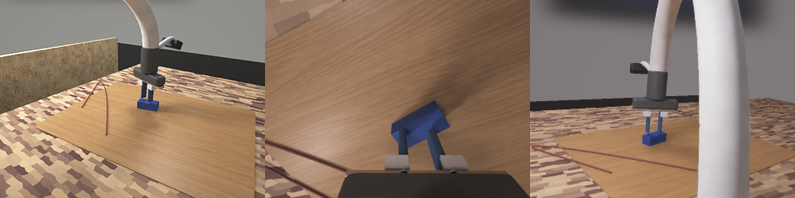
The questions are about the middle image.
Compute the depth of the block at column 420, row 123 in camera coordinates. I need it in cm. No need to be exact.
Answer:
17 centimetres
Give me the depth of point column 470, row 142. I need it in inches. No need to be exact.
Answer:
8 inches
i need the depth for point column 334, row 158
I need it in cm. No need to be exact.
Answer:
22 centimetres
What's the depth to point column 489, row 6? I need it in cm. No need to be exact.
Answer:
14 centimetres
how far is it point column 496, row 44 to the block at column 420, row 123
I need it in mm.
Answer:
114 millimetres
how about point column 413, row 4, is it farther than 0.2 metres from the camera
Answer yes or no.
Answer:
no
